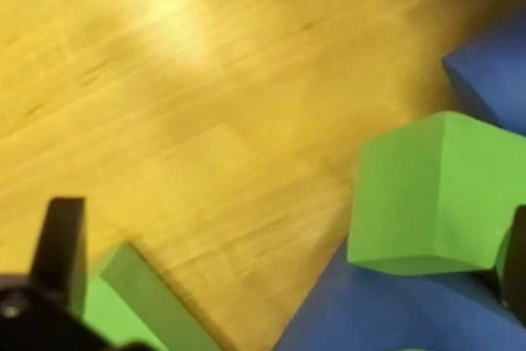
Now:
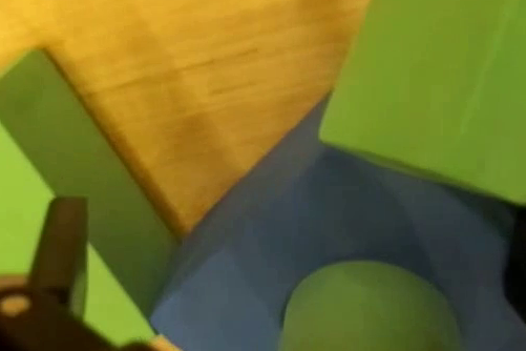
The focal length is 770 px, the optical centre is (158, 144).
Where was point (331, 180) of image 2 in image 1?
[363, 291]
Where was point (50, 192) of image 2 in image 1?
[159, 341]
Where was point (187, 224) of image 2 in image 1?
out of view
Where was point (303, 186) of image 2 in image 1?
[345, 300]
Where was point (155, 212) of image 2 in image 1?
out of view
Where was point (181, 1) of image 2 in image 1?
[226, 191]
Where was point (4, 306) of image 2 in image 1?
on the gripper
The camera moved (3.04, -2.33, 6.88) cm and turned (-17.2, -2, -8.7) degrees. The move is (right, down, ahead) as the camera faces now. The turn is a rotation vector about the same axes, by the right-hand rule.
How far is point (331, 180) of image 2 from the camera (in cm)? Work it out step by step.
Match in image 1: (363, 291)
Lens distortion: small
With the camera's turn undone = (363, 291) rotated by (17.2, 2, 8.7) degrees = (381, 90)
Disparity in y = 90 − 180 = -90 px
Pixels from centre = 90 − 144 = -54 px
Depth = (focal length × move down − pixels from centre × move ahead) ÷ disparity = (770 × (-2.33) − (-54) × 6.88) ÷ (-90) = (-1794.1 − (-371.52)) ÷ (-90) = -1422.58 ÷ (-90) = 15.8 cm
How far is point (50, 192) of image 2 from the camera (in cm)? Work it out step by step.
Match in image 1: (159, 341)
Lens distortion: small
With the camera's turn undone = (159, 341) rotated by (17.2, 2, 8.7) degrees = (174, 107)
Disparity in x = 174 − 50 = 124 px
Pixels from centre = 174 − 158 = 16 px
Depth = (focal length × move right − pixels from centre × move ahead) ÷ disparity = (770 × 3.04 − 16 × 6.88) ÷ 124 = (2340.8 − 110.08) ÷ 124 = 2230.72 ÷ 124 = 18.0 cm
